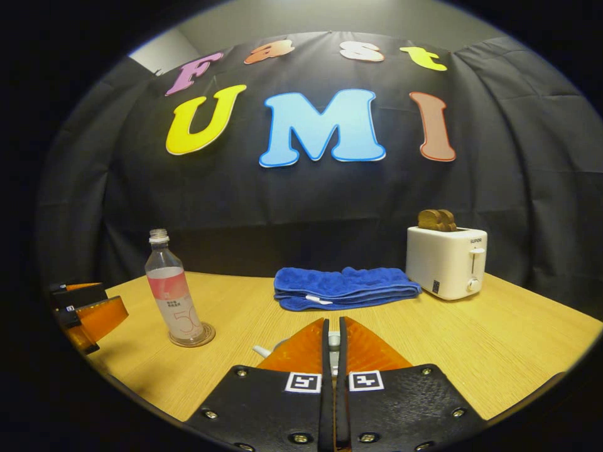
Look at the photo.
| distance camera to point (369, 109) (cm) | 54 |
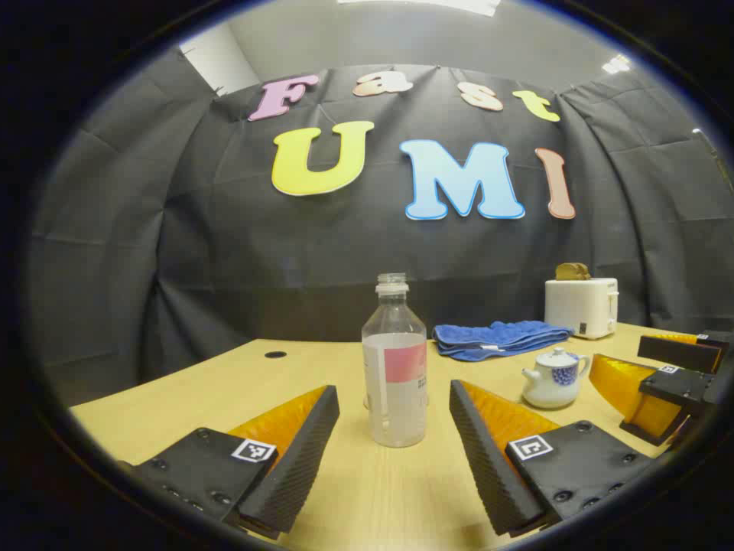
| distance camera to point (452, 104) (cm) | 67 |
